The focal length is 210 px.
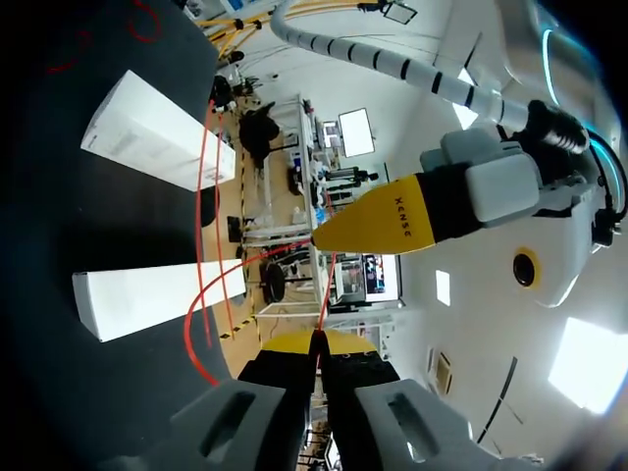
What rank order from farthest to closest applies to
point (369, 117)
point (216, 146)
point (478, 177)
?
1. point (369, 117)
2. point (216, 146)
3. point (478, 177)

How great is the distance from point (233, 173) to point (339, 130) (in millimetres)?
2332

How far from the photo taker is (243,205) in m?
2.059

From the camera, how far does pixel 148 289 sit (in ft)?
0.507

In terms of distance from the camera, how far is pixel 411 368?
3948 millimetres

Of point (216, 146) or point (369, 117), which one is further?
point (369, 117)

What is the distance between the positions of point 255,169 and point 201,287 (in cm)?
242.2

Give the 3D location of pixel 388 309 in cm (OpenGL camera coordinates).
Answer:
(160.3, -161.5, -445.1)

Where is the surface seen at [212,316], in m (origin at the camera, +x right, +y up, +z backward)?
(-0.231, -0.165, -0.383)

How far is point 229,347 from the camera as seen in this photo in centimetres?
143.9

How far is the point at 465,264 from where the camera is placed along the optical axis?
2.398 meters

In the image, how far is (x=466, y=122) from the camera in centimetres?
164.8

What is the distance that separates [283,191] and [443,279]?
3.206 meters

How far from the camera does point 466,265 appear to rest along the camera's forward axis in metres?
2.358

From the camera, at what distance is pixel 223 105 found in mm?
1305

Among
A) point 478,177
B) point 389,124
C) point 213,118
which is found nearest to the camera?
point 478,177

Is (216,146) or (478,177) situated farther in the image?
(216,146)

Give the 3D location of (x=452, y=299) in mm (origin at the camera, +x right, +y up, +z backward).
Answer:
(2183, -973, -2773)

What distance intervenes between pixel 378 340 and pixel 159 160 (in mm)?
4789

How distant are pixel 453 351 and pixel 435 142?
3.495m

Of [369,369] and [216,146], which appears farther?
[216,146]

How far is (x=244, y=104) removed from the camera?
2066 millimetres

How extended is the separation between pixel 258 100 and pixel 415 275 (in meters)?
4.899
